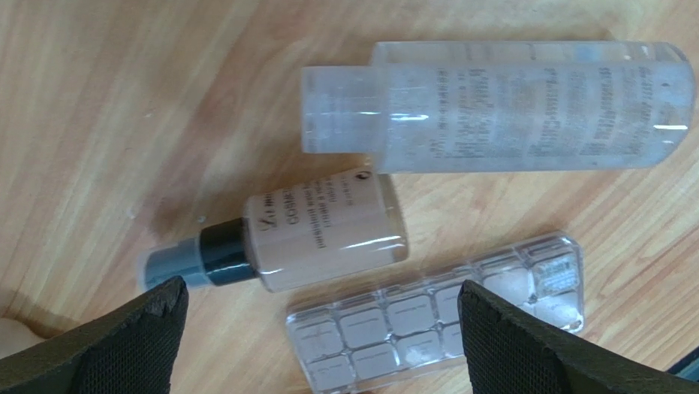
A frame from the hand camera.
Q: If this photo were turned upside down, which would then appear higher in it: the gridded palette at pixel (435, 316) or the beige dropper bottle at pixel (323, 237)?
A: the gridded palette
Q: If the gridded palette at pixel (435, 316) were pushed sideways until it fit snugly against the beige dropper bottle at pixel (323, 237), which way would it travel in the photo, right or left?
A: left
Q: If a vertical line is drawn on the image halfway between the gridded palette at pixel (435, 316) and the beige dropper bottle at pixel (323, 237), is the gridded palette at pixel (435, 316) to its right or left?
A: right
